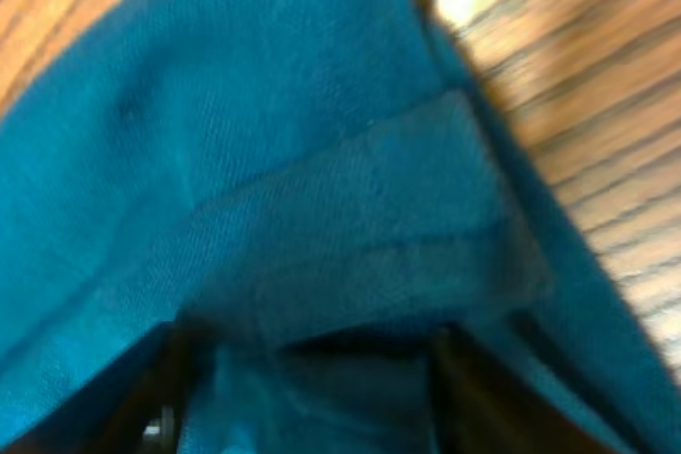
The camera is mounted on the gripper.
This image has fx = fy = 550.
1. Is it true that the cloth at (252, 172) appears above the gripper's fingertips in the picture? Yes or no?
yes
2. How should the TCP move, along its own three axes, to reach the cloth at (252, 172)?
0.4 in left, 1.0 in up, 0.7 in forward
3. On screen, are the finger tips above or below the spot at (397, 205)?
below
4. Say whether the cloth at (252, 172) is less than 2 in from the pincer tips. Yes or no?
yes
